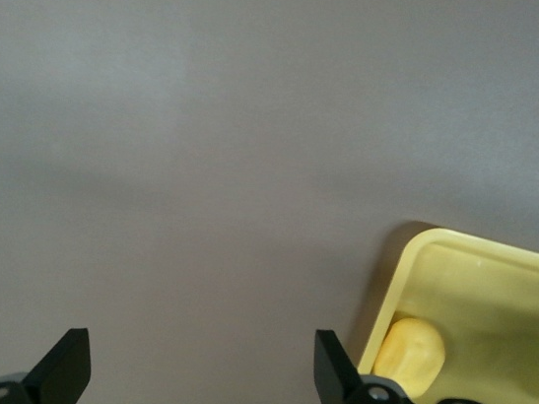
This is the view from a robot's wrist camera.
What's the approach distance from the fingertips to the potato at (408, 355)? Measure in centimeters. 23.9 cm.
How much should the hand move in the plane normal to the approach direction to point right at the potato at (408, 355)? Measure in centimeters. Right by 20.8 cm, then down by 11.7 cm.
